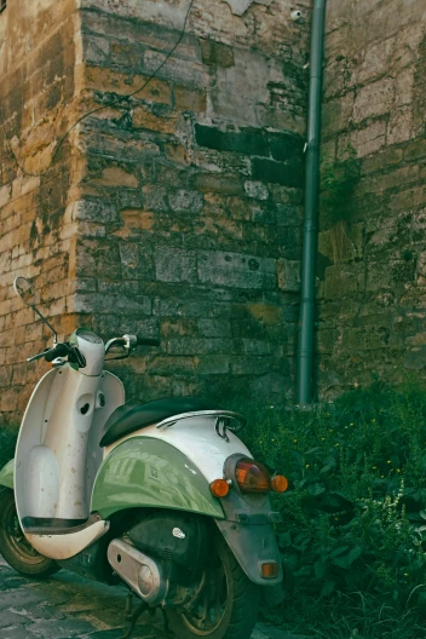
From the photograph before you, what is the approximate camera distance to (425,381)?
6899mm

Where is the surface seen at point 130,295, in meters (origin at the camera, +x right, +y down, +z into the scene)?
(-0.68, -0.19, 7.10)

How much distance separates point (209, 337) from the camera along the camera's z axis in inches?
297

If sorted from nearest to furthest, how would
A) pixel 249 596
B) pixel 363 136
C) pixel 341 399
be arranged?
pixel 249 596, pixel 341 399, pixel 363 136

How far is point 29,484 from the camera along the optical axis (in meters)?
3.82

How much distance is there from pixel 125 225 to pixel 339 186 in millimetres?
2073

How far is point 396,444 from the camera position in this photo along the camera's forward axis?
4409 millimetres

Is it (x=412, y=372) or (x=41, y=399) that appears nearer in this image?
(x=41, y=399)

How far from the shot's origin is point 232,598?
282cm

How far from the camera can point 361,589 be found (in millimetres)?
3409

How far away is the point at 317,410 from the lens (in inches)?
219

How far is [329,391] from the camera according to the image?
7800 mm

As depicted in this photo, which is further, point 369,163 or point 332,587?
point 369,163

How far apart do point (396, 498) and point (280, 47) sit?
5.80m

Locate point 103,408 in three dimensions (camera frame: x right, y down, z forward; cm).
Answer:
(-49, 40, 385)

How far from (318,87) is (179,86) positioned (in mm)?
1503

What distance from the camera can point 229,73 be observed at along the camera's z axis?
7.88m

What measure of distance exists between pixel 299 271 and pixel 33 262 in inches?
97.3

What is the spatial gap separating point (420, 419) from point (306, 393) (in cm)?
330

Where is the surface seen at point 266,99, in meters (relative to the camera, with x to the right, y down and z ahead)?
(0.51, -2.06, 8.14)

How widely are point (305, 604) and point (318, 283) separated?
4918 millimetres

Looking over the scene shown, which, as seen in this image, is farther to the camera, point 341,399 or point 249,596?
point 341,399

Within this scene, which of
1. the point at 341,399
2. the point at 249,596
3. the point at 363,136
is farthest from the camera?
the point at 363,136
